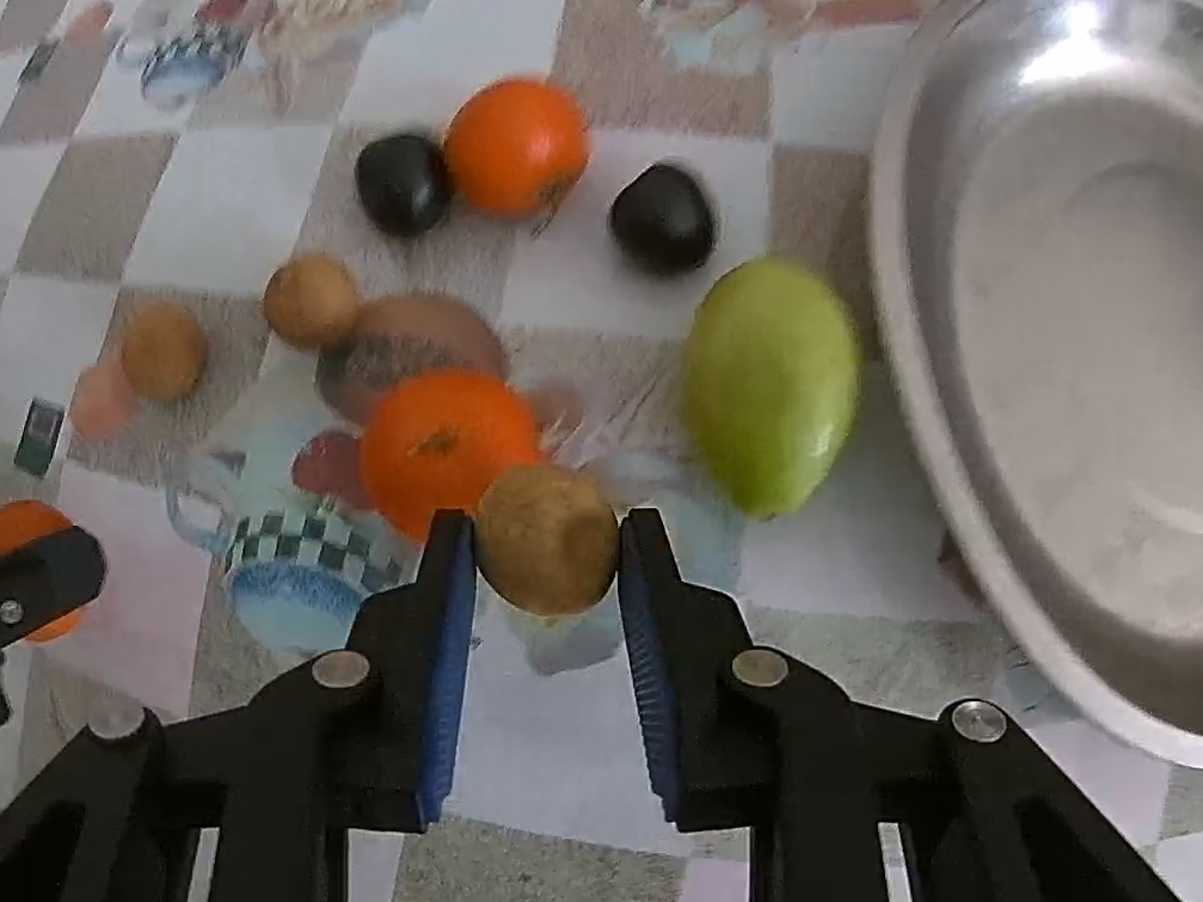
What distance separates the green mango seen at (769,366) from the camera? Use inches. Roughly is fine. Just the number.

5

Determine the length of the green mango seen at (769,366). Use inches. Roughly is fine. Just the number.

2

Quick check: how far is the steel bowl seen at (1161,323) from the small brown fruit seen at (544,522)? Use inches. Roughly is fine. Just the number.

7

